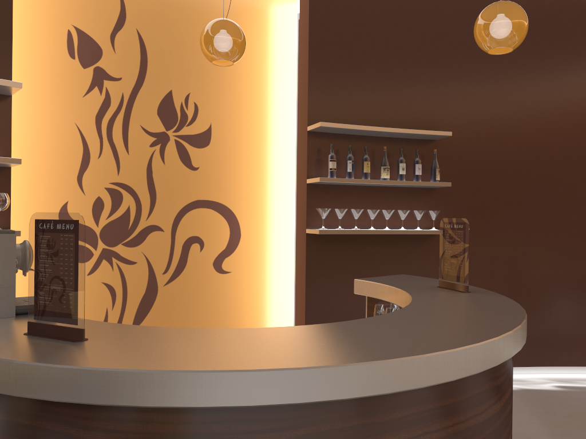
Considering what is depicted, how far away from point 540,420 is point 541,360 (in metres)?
1.20

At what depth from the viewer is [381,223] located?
456 centimetres

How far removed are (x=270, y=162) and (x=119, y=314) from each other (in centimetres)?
198

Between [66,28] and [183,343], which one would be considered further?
[66,28]

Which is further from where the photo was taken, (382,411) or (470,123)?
(470,123)

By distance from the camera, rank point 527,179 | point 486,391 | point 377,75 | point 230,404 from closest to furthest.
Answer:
point 230,404, point 486,391, point 377,75, point 527,179

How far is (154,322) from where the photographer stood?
14.5 feet

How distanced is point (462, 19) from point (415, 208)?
6.03 ft

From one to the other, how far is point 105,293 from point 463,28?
399cm

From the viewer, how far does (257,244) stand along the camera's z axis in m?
4.92

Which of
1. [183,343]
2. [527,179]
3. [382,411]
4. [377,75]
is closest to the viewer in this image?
[382,411]

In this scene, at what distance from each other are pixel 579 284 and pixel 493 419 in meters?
3.64

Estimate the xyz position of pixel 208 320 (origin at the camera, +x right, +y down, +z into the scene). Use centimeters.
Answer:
(-78, 93, 466)

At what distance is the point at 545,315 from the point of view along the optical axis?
16.0 ft

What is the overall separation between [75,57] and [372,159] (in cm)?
261

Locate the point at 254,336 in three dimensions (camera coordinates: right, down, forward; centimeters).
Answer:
(-13, 40, 172)

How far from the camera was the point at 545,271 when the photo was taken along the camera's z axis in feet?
16.0

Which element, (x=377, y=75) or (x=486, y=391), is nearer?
(x=486, y=391)

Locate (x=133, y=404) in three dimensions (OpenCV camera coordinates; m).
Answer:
(-0.42, 0.49, 1.34)

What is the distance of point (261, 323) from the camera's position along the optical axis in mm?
4947

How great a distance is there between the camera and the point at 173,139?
14.7 feet

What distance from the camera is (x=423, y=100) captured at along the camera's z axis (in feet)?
15.3

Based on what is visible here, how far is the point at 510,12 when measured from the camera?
112 inches
